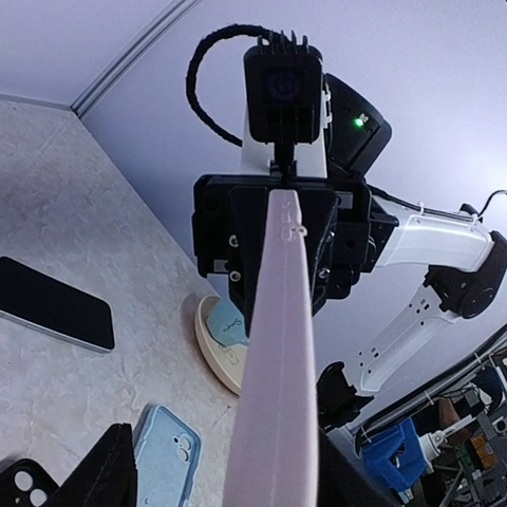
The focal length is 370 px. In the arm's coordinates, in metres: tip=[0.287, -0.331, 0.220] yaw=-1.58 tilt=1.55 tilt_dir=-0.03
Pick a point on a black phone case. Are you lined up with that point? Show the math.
Black phone case: at (1, 491)
Where the gripper would land if lowered vertically: below the picture
Gap right in the picture ≈ 0.006 m
Gap up in the picture ≈ 0.038 m
Picture right, in the arm's axes = (cos(yaw), sin(yaw)) = (cos(-1.58), sin(-1.58)) = (-0.009, -1.000)
Picture up, in the arm's axes = (-sin(yaw), cos(yaw)) = (1.000, -0.009)
Move = gap right · picture right + gap up · picture up = 0.006 · (-0.009, -1.000) + 0.038 · (1.000, -0.009) = (0.038, -0.006) m
New position = tip + move = (0.287, -0.331) + (0.038, -0.006) = (0.325, -0.337) m
Length of the move = √(0.038² + (-0.006)²) = 0.038 m
Lined up (within 0.02 m)? 0.038 ≥ 0.02, so no
